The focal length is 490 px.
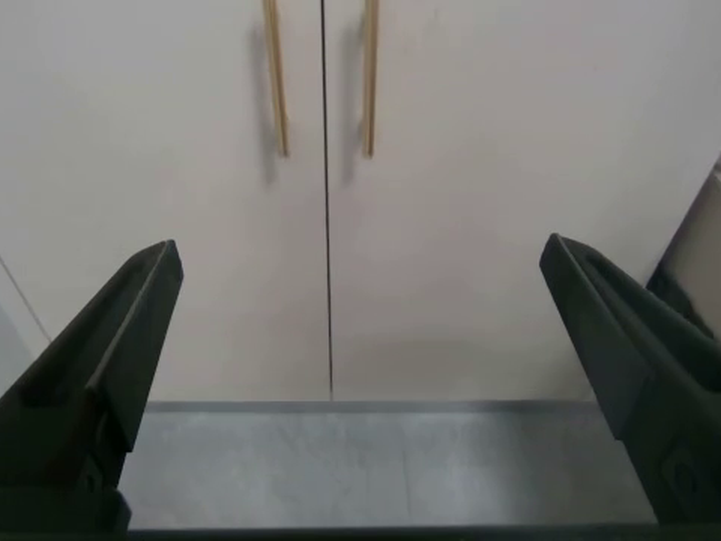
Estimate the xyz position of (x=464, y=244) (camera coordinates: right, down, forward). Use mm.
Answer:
(114, -29, 555)

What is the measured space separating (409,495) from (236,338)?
369 mm

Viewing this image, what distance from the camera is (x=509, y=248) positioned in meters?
0.57

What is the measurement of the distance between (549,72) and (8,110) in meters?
0.47

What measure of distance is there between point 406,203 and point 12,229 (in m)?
0.41

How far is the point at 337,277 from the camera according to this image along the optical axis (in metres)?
0.57

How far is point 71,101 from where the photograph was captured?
1.345 feet

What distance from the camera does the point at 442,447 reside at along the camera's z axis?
0.81 m

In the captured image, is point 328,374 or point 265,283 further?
point 328,374

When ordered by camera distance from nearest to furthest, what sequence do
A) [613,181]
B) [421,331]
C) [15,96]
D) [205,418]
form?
1. [15,96]
2. [613,181]
3. [421,331]
4. [205,418]

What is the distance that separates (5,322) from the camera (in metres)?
0.57

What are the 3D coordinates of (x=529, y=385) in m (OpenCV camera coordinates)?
(0.253, 0.173, 0.759)

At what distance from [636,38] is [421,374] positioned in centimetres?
47.4

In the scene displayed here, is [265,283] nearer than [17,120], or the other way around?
[17,120]

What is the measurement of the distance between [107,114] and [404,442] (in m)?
0.64

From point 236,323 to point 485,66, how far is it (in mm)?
403

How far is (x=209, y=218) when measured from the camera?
0.50 metres

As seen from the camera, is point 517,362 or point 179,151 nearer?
point 179,151

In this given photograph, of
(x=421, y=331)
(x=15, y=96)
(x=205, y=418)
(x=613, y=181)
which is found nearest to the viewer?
(x=15, y=96)

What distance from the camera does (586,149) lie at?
1.596 ft

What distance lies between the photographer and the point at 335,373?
0.70 metres

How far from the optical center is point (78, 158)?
1.464 feet

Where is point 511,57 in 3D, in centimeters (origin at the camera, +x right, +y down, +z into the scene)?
(12.4, -17.7, 42.0)
